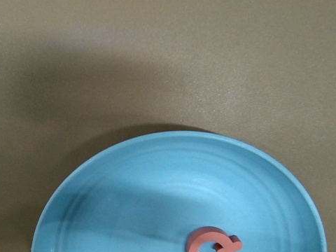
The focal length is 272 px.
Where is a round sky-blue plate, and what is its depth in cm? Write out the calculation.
Position in the image: (122, 206)
Edges: (35, 231), (323, 231)
Span in the image = 323 − 35 = 288 px
Physical span ≈ 18.3 cm
Depth = focal length × physical span / span in the image = 272 × 18.3 / 288 = 17.3 cm
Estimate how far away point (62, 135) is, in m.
0.183
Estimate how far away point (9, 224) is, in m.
0.201
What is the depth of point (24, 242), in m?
0.205
